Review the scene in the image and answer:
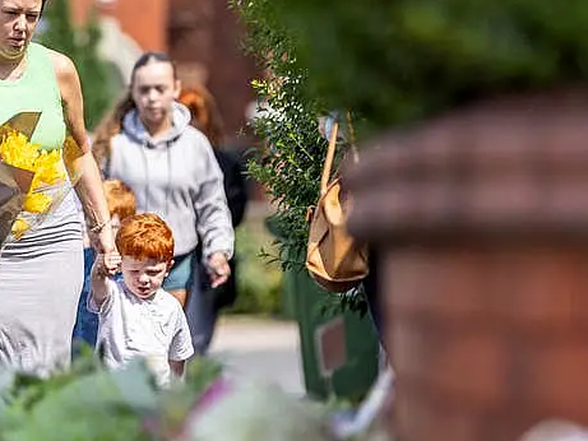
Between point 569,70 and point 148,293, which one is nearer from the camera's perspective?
point 569,70

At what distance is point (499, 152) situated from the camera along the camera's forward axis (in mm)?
3427

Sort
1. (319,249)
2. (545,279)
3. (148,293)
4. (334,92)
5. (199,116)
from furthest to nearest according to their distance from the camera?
1. (199,116)
2. (148,293)
3. (319,249)
4. (334,92)
5. (545,279)

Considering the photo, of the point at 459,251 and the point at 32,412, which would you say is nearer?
the point at 459,251

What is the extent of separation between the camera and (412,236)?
3.66 metres

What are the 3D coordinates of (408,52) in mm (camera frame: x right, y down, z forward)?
(147, -215, 3729)

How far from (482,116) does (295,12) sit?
50 cm

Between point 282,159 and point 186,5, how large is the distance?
3657 cm

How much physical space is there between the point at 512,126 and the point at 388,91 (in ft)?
1.57

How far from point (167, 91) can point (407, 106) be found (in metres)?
8.89

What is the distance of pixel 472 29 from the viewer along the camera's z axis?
11.4 feet

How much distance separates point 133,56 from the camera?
3889 centimetres

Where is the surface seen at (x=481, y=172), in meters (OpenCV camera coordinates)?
(0.22, -0.06, 3.45)

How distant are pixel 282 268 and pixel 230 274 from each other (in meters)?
4.46

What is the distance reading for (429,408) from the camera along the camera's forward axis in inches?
150

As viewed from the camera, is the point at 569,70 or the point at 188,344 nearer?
the point at 569,70

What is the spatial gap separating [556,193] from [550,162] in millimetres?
38

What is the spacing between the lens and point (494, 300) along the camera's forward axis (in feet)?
11.7

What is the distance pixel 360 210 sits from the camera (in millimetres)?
3878

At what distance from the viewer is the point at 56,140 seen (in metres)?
8.45

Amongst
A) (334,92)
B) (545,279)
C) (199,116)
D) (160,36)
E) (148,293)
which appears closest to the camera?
(545,279)

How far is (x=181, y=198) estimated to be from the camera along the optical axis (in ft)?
41.2

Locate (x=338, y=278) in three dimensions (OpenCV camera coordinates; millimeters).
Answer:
(124, 161, 8064)
